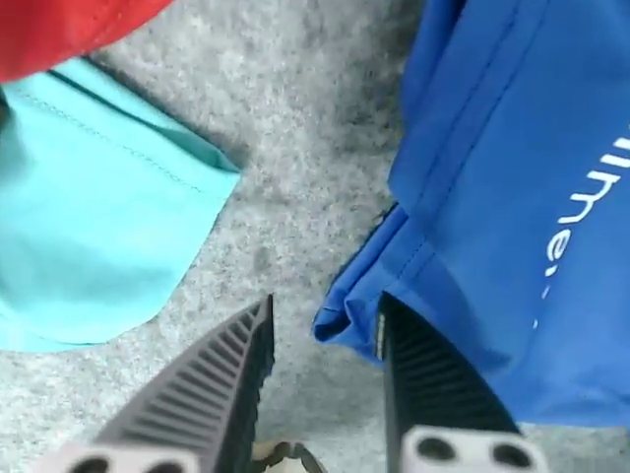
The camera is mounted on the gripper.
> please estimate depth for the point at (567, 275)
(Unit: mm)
170 millimetres
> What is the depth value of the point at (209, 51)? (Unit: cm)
12.8 centimetres
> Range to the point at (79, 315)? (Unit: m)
0.162 metres
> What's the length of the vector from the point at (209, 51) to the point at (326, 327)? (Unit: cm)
10.8 centimetres
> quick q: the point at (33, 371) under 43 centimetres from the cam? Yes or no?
yes
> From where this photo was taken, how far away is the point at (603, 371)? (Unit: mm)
199 millimetres
